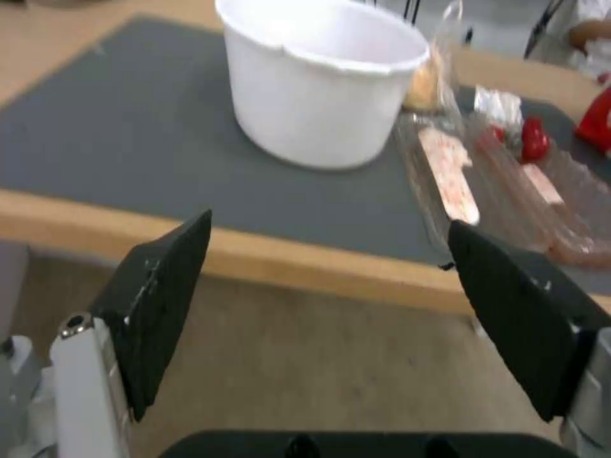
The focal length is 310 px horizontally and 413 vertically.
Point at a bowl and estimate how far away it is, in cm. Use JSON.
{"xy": [322, 79], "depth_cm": 25.8}
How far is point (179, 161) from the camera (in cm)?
29.9
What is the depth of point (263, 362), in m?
1.003
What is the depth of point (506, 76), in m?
0.662
